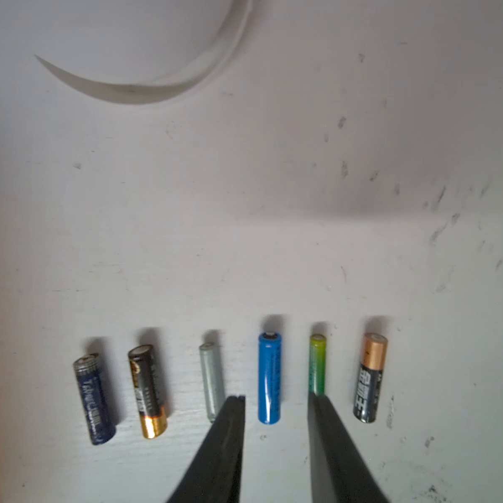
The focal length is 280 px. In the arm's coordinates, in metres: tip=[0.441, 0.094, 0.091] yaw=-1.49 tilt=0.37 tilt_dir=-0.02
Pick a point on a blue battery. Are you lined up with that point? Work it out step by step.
Blue battery: pixel (269, 377)
Going straight down, the gripper lands at: (269, 330)
Error right in the image ≈ 0.000 m
Error up in the image ≈ -0.024 m
Image right, in the arm's axes = (cos(yaw), sin(yaw)) = (cos(-1.49), sin(-1.49)) = (0.081, -0.997)
Image up, in the arm's axes = (-sin(yaw), cos(yaw)) = (0.997, 0.081)
Move = error right · image right + error up · image up = 0.000 · (0.081, -0.997) + (-0.024) · (0.997, 0.081) = (-0.024, -0.002) m
Goal = tip + move = (0.441, 0.094) + (-0.024, -0.002) = (0.417, 0.092) m
Distance to move = √((-0.024)² + (-0.002)²) = 0.024 m
Lined up (within 0.02 m)? 0.024 ≥ 0.02, so no
